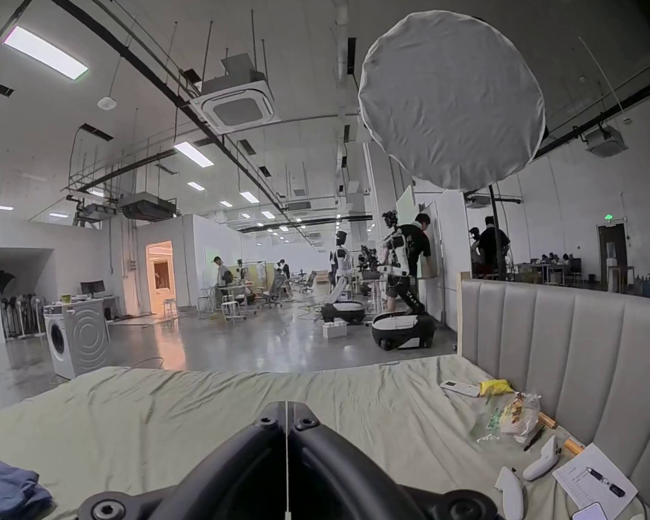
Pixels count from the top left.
1. How far do you reckon the point at (x=462, y=131) is from the point at (x=215, y=230)?
1: 43 ft 2: 132 ft 3: 75 ft 4: 25 ft
4
2. Can you tell how far the point at (x=86, y=248) is from the camera?
1: 33 ft 2: 17 ft
2
3. Please report the distance between the lens and the point at (x=420, y=186).
1: 39 ft 2: 21 ft
2
4. What distance separates the point at (x=215, y=230) from the camera?
1: 8 ft 2: 24 ft 3: 41 ft 4: 14 ft
2
5. I'm trying to figure out if the point at (x=292, y=267) or the point at (x=462, y=131) is closer to the camera. Which?
1: the point at (x=462, y=131) 2: the point at (x=292, y=267)
1
6. So how far away from us is the point at (x=417, y=373) in this picture?
1: 3 ft 2: 2 ft
1
7. Estimate the real-world distance between the point at (x=421, y=468) and the point at (x=86, y=248).
1: 64 ft 2: 28 ft 3: 42 ft
2
